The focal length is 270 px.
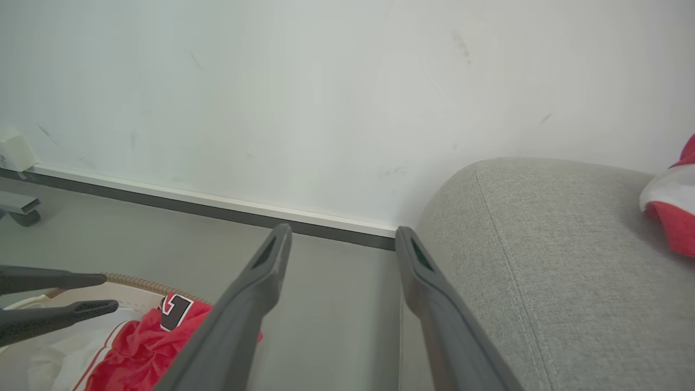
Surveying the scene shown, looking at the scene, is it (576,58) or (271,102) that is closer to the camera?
(576,58)

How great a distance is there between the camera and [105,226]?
24.85 inches

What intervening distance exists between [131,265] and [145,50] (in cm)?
42.5

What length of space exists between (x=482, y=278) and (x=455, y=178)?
0.574 ft

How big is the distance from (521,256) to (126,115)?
2.390 ft

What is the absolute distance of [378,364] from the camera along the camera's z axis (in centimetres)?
44.4

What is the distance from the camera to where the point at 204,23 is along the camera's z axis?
409 mm

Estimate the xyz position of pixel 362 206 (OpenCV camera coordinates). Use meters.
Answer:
(0.036, -0.021, 0.579)

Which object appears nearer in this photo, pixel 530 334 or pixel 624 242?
pixel 530 334

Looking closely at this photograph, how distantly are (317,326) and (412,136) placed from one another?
15.11 inches

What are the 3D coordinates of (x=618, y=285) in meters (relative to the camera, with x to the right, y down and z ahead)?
(0.176, 0.045, 0.160)

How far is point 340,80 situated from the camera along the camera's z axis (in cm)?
42.8

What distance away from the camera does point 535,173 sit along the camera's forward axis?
0.274m

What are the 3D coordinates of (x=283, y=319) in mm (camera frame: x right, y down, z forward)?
(-115, 194, 493)

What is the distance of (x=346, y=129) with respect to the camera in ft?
1.568

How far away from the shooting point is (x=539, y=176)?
26.7cm

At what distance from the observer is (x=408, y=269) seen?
3.51 inches

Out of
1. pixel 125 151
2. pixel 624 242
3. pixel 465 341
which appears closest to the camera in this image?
pixel 465 341

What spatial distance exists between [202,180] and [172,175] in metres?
0.078

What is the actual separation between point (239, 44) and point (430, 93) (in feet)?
1.038

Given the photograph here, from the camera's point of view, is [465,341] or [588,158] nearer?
[465,341]

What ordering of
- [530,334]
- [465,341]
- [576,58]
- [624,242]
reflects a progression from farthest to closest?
[576,58] → [624,242] → [530,334] → [465,341]

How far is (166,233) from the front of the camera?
0.631 m
